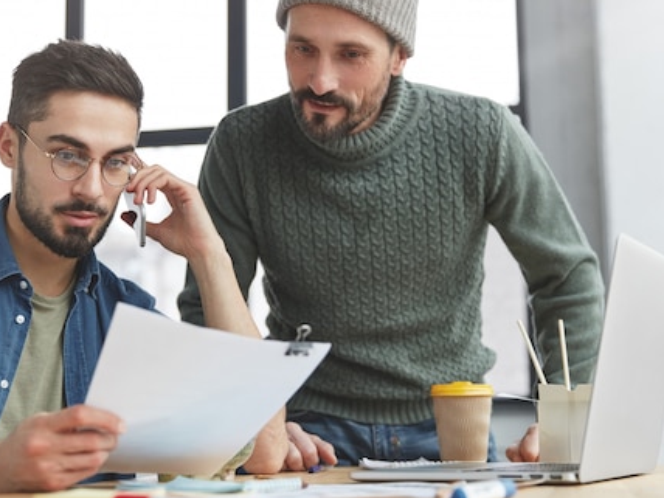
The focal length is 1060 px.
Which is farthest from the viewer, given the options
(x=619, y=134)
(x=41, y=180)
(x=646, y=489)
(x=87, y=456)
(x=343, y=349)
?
(x=619, y=134)

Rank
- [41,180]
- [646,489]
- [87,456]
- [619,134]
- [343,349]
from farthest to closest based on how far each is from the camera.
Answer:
[619,134], [343,349], [41,180], [646,489], [87,456]

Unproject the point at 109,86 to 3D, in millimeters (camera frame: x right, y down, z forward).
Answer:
(-336, -246, 1571)

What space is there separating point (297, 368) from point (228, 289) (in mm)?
522

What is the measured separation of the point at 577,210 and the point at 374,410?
6.22ft

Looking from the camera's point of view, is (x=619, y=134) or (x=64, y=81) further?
(x=619, y=134)

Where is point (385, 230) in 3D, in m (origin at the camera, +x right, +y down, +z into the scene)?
(0.10, -0.03, 1.91)

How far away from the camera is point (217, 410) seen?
108 cm

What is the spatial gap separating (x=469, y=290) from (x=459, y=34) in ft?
6.74

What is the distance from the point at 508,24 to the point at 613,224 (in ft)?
2.76

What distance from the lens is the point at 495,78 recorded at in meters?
3.75

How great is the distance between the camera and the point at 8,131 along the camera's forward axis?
5.35 feet

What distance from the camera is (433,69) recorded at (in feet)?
12.5

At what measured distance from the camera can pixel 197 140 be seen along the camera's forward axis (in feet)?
12.6

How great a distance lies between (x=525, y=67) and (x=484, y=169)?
1.82m

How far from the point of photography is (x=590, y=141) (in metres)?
3.54

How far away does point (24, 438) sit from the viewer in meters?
0.99

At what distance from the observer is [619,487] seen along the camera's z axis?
48.1 inches

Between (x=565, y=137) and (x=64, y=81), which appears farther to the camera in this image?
(x=565, y=137)

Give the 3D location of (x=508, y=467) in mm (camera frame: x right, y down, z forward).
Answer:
(222, 277, 1361)

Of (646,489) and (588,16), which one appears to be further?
(588,16)

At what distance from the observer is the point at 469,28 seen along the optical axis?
12.5 feet

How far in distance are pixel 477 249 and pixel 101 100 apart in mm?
766
